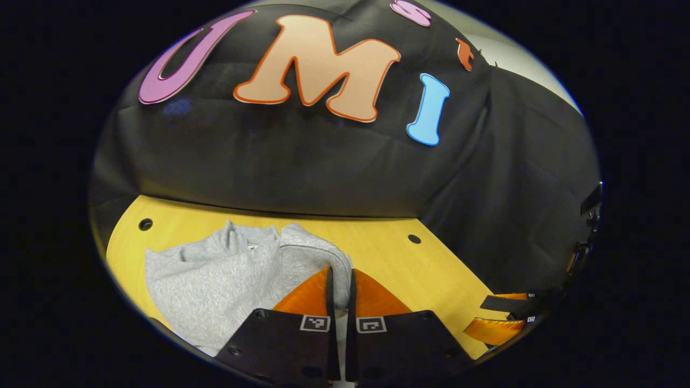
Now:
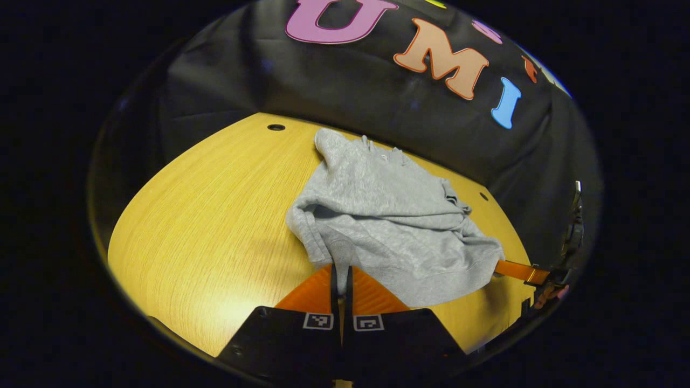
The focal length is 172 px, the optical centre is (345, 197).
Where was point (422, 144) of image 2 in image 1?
[313, 203]
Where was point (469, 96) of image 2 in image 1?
[369, 116]
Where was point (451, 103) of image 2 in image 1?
[342, 134]
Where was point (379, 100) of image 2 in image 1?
[234, 162]
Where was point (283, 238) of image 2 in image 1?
out of view
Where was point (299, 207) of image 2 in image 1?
out of view
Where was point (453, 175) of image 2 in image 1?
[369, 228]
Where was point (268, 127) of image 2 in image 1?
[140, 225]
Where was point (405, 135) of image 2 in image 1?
[285, 199]
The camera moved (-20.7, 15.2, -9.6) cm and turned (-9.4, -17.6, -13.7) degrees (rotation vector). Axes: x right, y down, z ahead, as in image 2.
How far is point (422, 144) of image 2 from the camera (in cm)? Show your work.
In image 1: (313, 203)
Lens distortion: too large to triangulate
Estimated depth ≈ 53.1 cm
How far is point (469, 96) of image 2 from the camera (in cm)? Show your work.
In image 1: (369, 116)
Lens distortion: too large to triangulate
Estimated depth ≈ 35.5 cm
